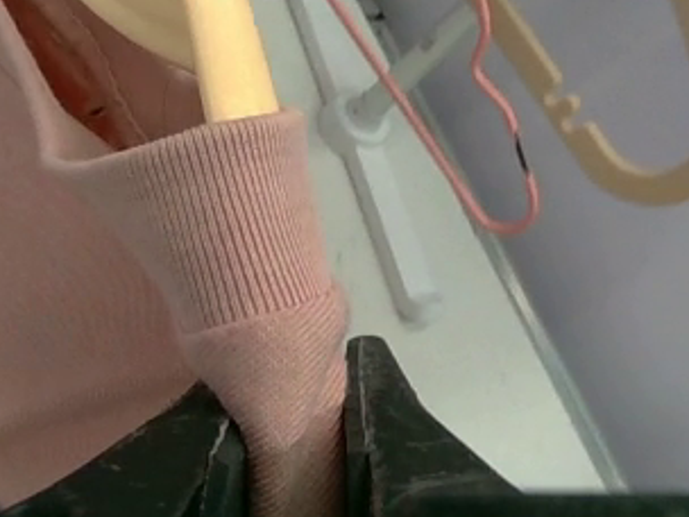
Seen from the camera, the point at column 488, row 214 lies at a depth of 900 millimeters.
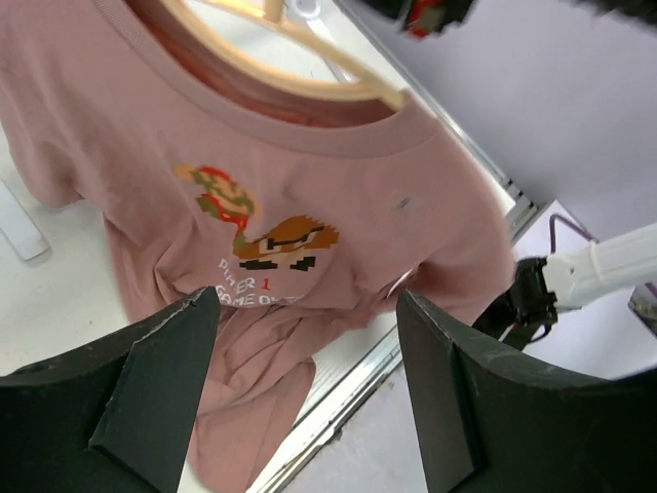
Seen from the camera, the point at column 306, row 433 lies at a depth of 493 millimeters.
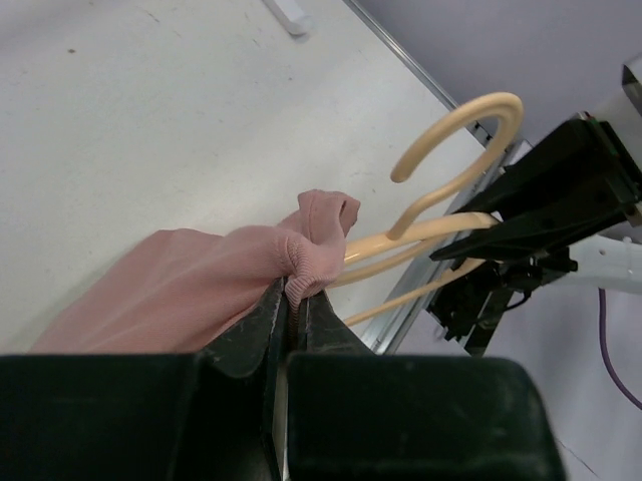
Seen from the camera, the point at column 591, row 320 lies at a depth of 668 millimeters.
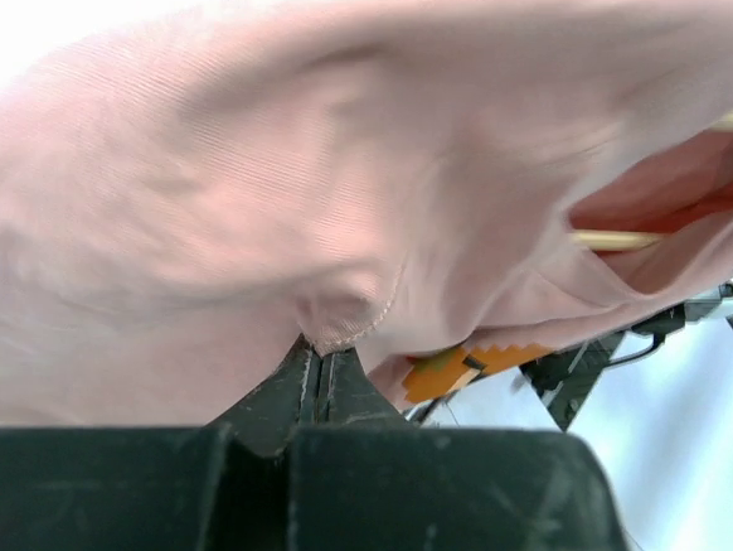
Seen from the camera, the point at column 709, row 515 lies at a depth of 573 millimeters.
